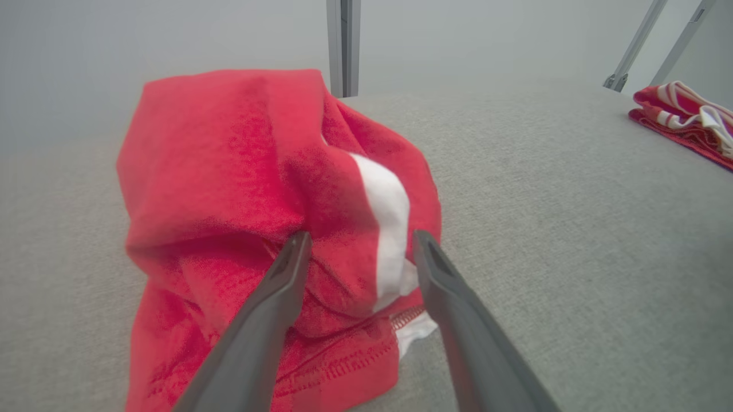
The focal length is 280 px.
Give the depth of the garment seen at (251, 172) relative to the camera.
9.5 cm.

Which one is closer to the lens, the spot at pixel (637, 294) or the spot at pixel (250, 81), in this image?
The spot at pixel (250, 81).

Depth-wise, which is further back, the spot at pixel (94, 109) or the spot at pixel (379, 111)?
The spot at pixel (94, 109).

Range to the spot at pixel (132, 156)?
11.2 cm.

